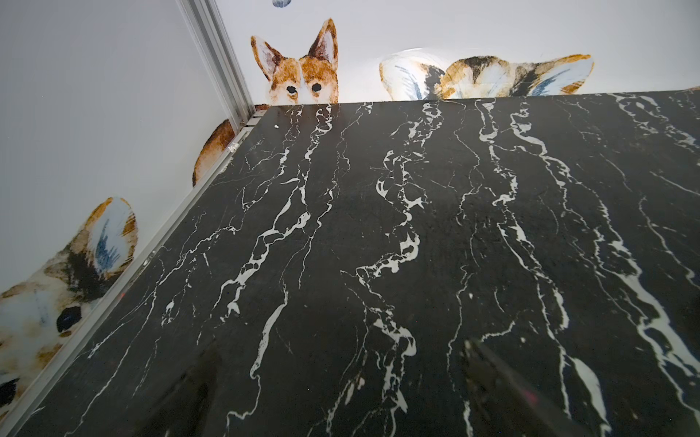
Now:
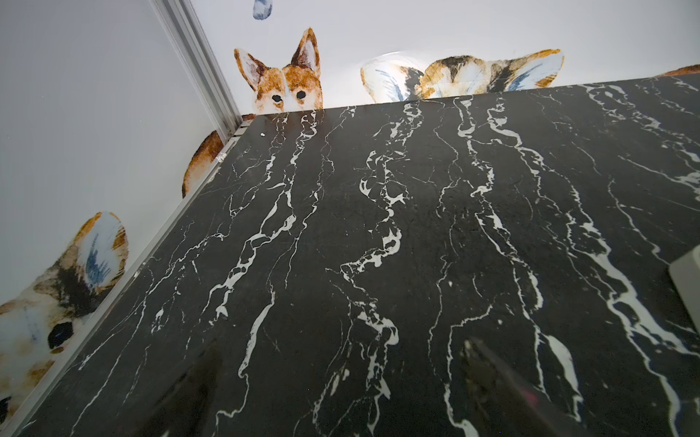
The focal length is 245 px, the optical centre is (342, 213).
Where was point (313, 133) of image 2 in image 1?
[328, 128]
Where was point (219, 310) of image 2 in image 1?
[230, 307]
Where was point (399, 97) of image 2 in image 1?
[418, 96]
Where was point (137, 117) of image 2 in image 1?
[151, 102]
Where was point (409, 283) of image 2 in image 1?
[427, 292]
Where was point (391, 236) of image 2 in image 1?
[408, 241]
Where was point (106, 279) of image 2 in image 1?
[115, 265]
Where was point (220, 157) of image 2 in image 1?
[232, 147]
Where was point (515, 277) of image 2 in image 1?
[539, 293]
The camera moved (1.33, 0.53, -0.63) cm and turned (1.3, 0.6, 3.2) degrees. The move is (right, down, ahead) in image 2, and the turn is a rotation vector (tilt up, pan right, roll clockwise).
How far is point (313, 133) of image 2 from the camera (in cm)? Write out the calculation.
Match in image 1: (328, 128)
Lens distortion: small
Without the rotation = (328, 128) rotated by (-1.3, -0.6, -3.2) degrees = (321, 135)
Shift in x = 321 - 313 = 8 px, too small to triangulate
Estimated depth ≈ 36.3 cm
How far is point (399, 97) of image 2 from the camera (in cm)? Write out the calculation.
Match in image 1: (418, 96)
Lens distortion: small, but non-square pixels can throw off triangulation
Estimated depth ≈ 41.6 cm
